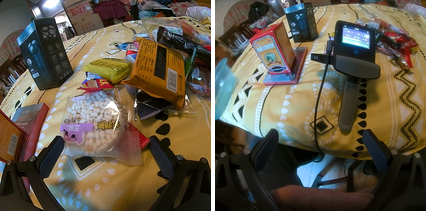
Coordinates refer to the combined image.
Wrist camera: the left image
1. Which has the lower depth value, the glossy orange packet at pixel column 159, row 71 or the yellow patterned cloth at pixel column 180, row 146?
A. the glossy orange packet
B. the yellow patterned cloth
B
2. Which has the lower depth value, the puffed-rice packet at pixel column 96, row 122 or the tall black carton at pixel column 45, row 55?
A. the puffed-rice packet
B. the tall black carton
A
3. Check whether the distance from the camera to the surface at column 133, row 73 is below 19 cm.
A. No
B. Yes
B
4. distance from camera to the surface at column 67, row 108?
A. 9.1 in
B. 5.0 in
B
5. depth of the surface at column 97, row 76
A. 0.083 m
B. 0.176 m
B
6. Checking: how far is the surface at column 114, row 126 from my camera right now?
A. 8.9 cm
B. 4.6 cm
A
